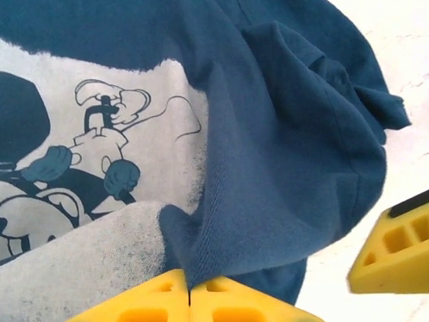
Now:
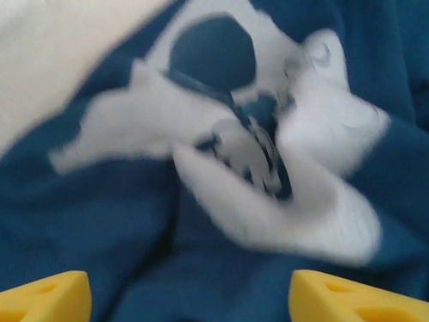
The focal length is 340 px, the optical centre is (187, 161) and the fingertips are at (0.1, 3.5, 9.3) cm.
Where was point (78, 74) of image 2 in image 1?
out of view
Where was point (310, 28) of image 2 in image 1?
[104, 44]
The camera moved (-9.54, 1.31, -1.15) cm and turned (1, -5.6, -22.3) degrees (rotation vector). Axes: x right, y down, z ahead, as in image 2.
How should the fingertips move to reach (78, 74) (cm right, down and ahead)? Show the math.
Match in image 1: out of view, so can't triangulate
Depth by eye: about 20.5 cm
Right of the camera = (x - centre x) * depth / focal length = (78 - 187) * 20.5 / 340 = -6.6 cm
Down from the camera = (y - centre y) * depth / focal length = (74 - 161) * 20.5 / 340 = -5.2 cm
From the fingertips = (right, down, depth) - fingertips = (-6.6, -5.2, 20.5) - (0.1, 3.5, 9.3) = (-6.7, -8.7, 11.2) cm
Between the fingers? no
